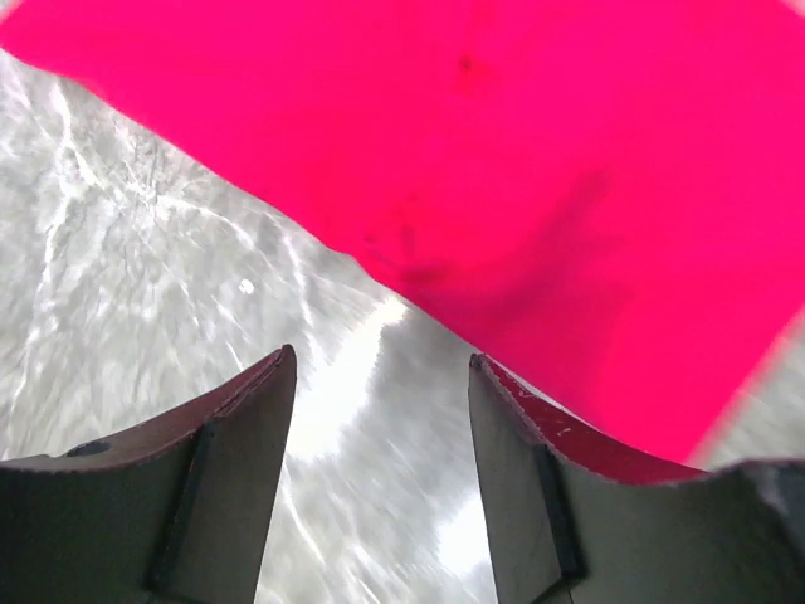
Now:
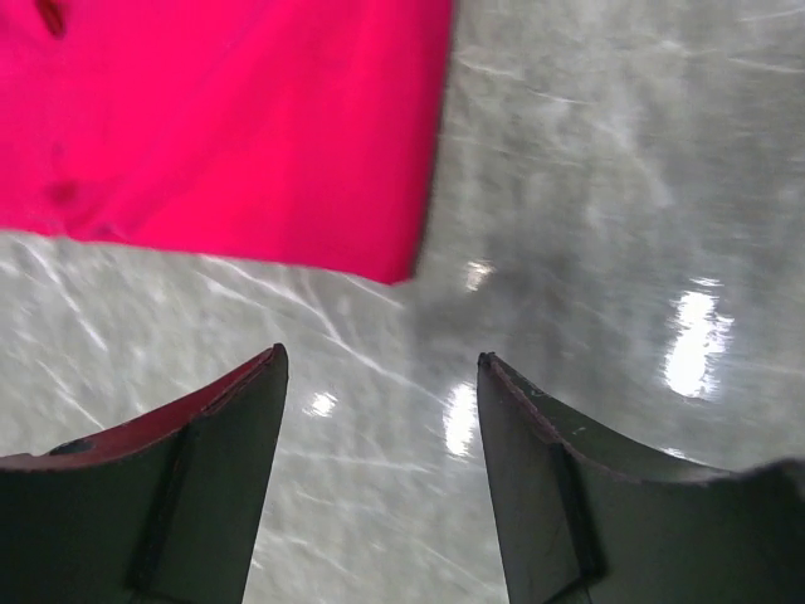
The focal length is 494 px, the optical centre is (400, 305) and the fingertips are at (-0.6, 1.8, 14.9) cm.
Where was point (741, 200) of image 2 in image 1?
out of view
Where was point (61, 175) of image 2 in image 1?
[398, 222]
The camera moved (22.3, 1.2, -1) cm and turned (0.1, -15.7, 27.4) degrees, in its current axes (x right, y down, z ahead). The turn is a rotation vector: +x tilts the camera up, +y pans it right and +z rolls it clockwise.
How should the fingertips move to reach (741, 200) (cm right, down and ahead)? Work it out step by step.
Match in image 1: out of view, so can't triangulate
Estimated depth ~ 17.2 cm
Right of the camera = (x - centre x) * depth / focal length = (741 - 400) * 17.2 / 494 = 11.9 cm
Down from the camera = (y - centre y) * depth / focal length = (200 - 305) * 17.2 / 494 = -3.7 cm
From the fingertips = (right, down, depth) - fingertips = (11.9, -3.7, 17.2) - (-0.6, 1.8, 14.9) = (12.5, -5.5, 2.3) cm
Would closing now pinch that exact spot? no
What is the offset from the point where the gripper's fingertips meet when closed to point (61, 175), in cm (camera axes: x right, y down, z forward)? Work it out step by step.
Match in image 1: (398, 222)
Lens distortion: small
Corrected for the turn = (398, 222) rotated by (-0.1, 15.7, -27.4) degrees = (492, 199)
Parallax in x = 492 - 61 = 431 px
Pixels from centre = 492 - 400 = 92 px
Depth = (focal length * move right - pixels from centre * move ahead) / parallax = (494 * 22.3 - 92 * (-1)) / 431 = (11016.2 - (-92)) / 431 = 11108.2 / 431 = 25.8 cm
Right of the camera ~ -18.0 cm
Down from the camera ~ -6.9 cm
From the fingertips = (right, down, depth) - fingertips = (-18.0, -6.9, 25.8) - (-0.6, 1.8, 14.9) = (-17.4, -8.7, 10.9) cm
Would closing now pinch that exact spot? no
